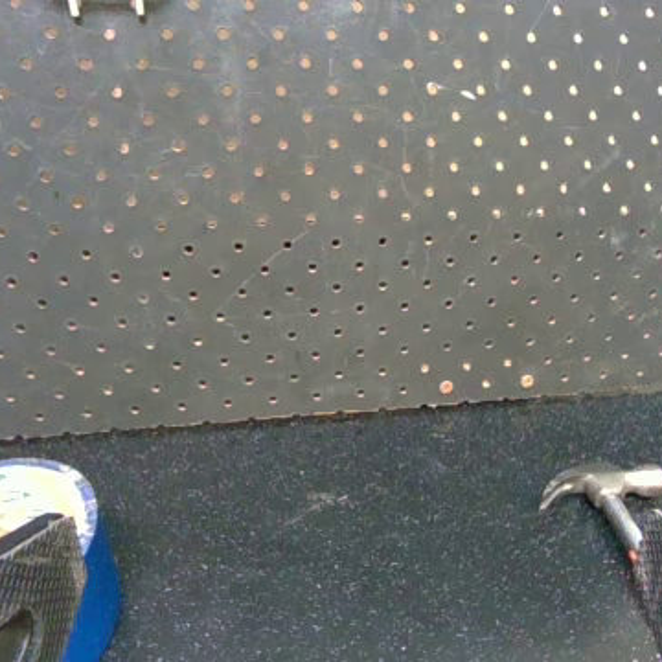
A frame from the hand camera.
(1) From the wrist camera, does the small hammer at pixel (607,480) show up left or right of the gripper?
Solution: right
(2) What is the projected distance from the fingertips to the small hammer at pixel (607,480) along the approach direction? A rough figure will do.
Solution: 16 cm
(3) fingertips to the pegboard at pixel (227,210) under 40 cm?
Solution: yes
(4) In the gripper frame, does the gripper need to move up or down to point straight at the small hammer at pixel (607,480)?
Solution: down
